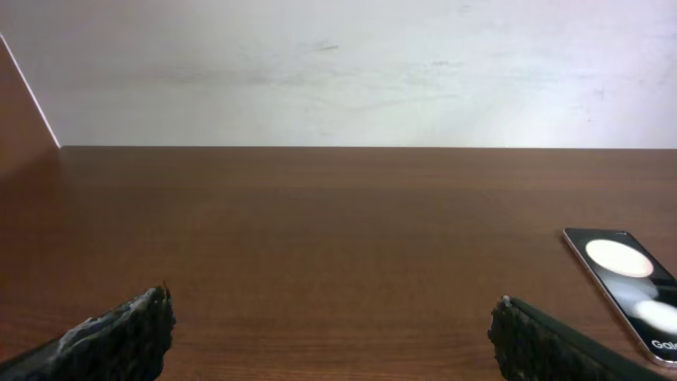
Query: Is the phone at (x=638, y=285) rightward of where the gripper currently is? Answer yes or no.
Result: Yes
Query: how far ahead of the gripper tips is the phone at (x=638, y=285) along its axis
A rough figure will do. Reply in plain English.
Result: 0.18 m.
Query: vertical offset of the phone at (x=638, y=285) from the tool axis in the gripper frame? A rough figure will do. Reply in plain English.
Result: Shift 0.15 m down.
